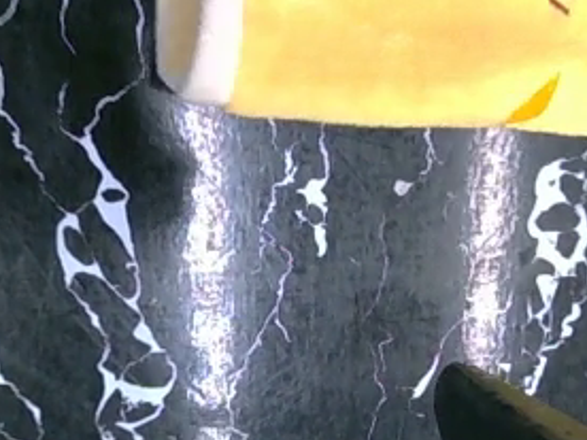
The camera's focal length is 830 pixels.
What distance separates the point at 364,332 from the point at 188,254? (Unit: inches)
Roughly 2.8 inches in a straight line.
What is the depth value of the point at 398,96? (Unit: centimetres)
26.5 centimetres or so.
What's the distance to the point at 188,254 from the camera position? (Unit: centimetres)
The point at 188,254 sits about 27.0 centimetres away.
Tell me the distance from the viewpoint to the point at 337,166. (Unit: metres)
The camera is 0.279 metres from the point at 337,166.
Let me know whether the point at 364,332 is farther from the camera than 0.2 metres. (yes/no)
Yes
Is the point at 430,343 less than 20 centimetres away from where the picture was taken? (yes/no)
No
